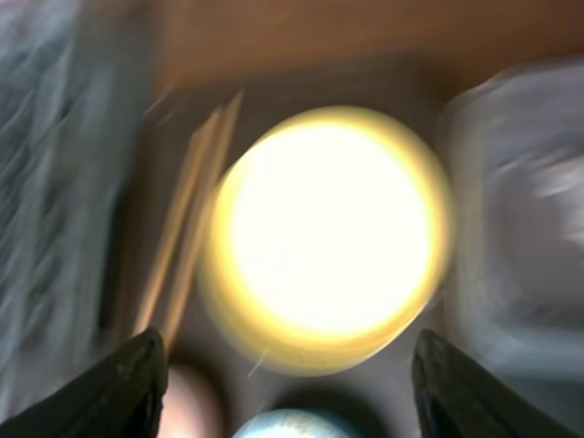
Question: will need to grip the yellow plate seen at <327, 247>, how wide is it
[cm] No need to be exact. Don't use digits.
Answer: twenty-two centimetres

